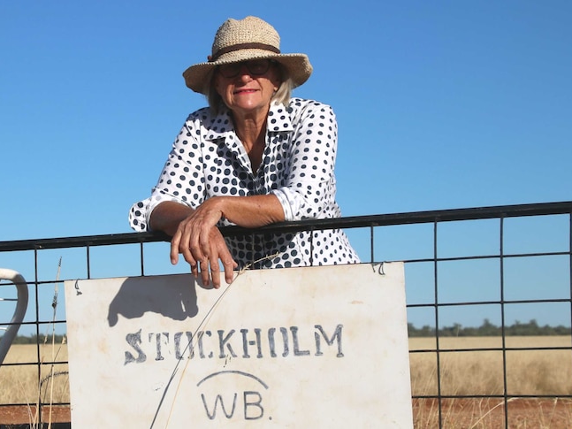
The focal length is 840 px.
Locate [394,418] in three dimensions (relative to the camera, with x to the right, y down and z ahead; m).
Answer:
(0.34, 0.65, 2.66)

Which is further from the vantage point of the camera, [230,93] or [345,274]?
[230,93]

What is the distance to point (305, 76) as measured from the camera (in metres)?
3.43

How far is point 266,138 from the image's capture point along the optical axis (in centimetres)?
328

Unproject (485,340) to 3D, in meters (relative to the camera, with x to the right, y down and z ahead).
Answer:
(10.46, 6.63, 44.24)

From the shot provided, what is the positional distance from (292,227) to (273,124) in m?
0.58

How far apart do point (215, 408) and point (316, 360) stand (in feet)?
1.25

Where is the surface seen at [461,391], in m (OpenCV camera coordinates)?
(2.13, 2.16, 10.28)

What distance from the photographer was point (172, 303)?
2.81m

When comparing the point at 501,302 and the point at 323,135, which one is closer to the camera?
the point at 501,302

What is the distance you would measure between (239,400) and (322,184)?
2.69 ft

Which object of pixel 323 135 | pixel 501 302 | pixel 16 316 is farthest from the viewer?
pixel 16 316

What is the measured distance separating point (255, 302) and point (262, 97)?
940mm

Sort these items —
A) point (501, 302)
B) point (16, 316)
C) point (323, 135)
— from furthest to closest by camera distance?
1. point (16, 316)
2. point (323, 135)
3. point (501, 302)

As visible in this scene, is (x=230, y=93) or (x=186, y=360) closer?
(x=186, y=360)

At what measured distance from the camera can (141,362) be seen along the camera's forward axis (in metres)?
2.82

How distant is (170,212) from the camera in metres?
2.96

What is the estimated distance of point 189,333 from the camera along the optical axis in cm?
279

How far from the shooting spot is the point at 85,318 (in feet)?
9.53

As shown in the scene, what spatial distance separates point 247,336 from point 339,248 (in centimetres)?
74

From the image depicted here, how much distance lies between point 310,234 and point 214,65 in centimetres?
79

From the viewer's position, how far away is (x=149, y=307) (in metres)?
2.84

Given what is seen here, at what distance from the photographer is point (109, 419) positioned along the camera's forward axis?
2.86 m
